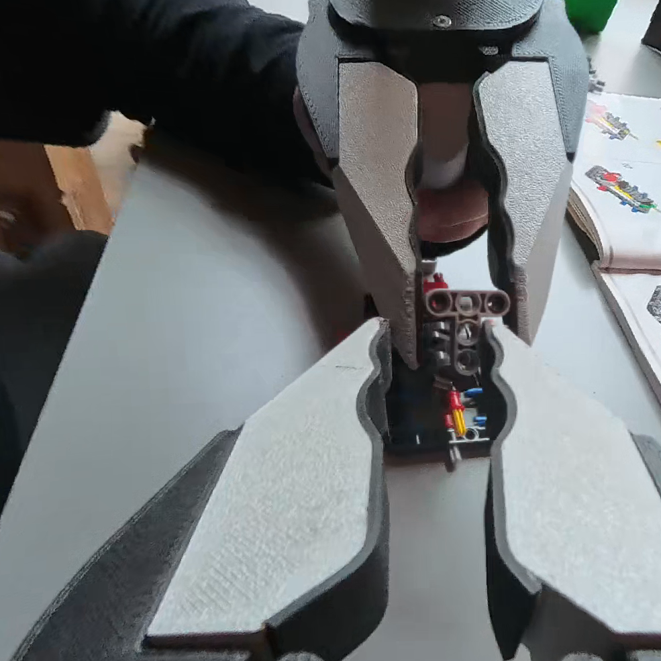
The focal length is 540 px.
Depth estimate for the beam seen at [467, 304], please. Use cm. 14.5 centimeters, roughly.
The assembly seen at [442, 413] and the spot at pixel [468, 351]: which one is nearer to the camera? The spot at pixel [468, 351] is in front.
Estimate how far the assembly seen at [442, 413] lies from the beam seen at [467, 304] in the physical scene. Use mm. 84 millimeters or so.
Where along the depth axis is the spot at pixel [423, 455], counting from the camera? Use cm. I'd say 22.2 centimeters.
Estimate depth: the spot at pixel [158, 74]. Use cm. Its depth is about 33.5 centimeters.
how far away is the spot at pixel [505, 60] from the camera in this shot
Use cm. That's 18.4 centimeters.
